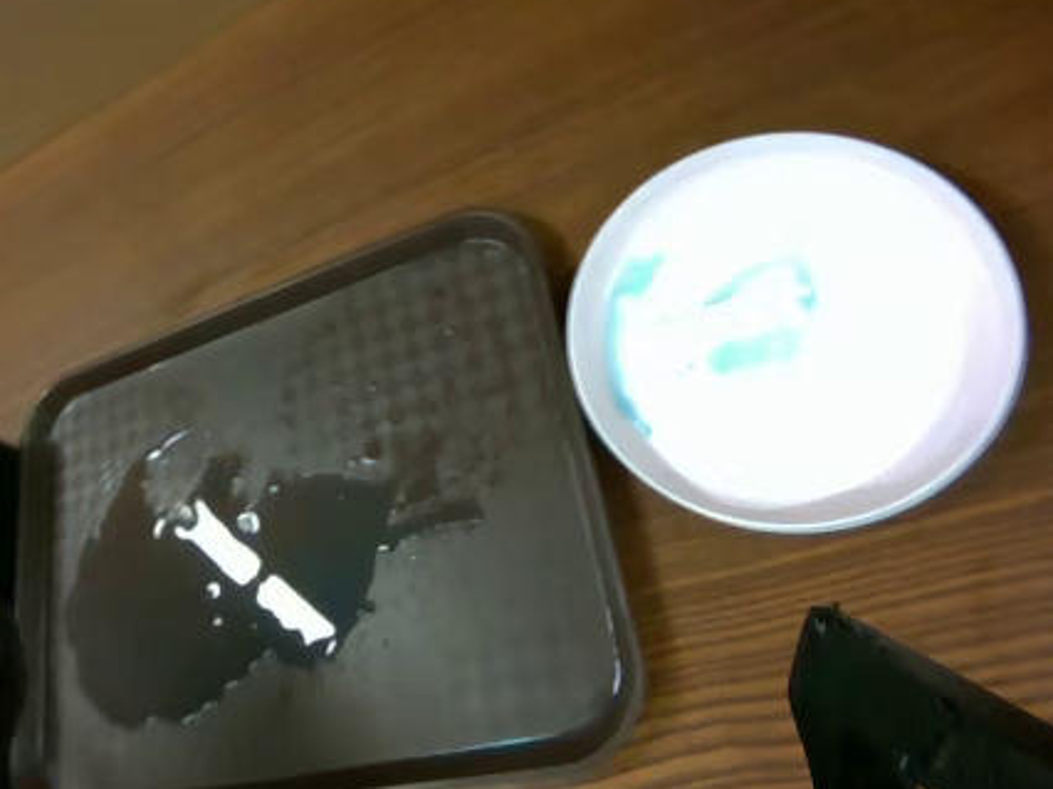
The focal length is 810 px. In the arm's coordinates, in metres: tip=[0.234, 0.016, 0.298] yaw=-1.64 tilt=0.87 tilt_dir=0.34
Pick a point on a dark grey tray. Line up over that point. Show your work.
Dark grey tray: pixel (441, 327)
Spot straight below the gripper: (708, 639)
Offset right in the image: about -0.128 m
Offset up in the image: about 0.172 m
Image right, in the arm's axes = (cos(yaw), sin(yaw)) = (cos(-1.64), sin(-1.64)) = (-0.069, -0.998)
Image up, in the arm's axes = (-sin(yaw), cos(yaw)) = (0.998, -0.069)
Move = offset right * image right + offset up * image up = -0.128 * (-0.069, -0.998) + 0.172 * (0.998, -0.069) = (0.180, 0.116) m
Target = tip + move = (0.234, 0.016) + (0.180, 0.116) = (0.414, 0.132) m
Length of the move = sqrt(0.180^2 + 0.116^2) = 0.214 m
Already lined up (within 0.02 m)? 0.214 >= 0.02, so no
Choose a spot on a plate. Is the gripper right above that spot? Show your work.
Plate: pixel (799, 327)
Spot straight below the gripper: (708, 639)
Offset right in the image: about 0.058 m
Offset up in the image: about 0.138 m
Image right, in the arm's axes = (cos(yaw), sin(yaw)) = (cos(-1.64), sin(-1.64)) = (-0.069, -0.998)
Image up, in the arm's axes = (-sin(yaw), cos(yaw)) = (0.998, -0.069)
Move = offset right * image right + offset up * image up = 0.058 * (-0.069, -0.998) + 0.138 * (0.998, -0.069) = (0.134, -0.067) m
Target = tip + move = (0.234, 0.016) + (0.134, -0.067) = (0.368, -0.051) m
Length of the move = sqrt(0.134^2 + (-0.067)^2) = 0.150 m
Lined up (within 0.02 m)? 0.150 >= 0.02, so no
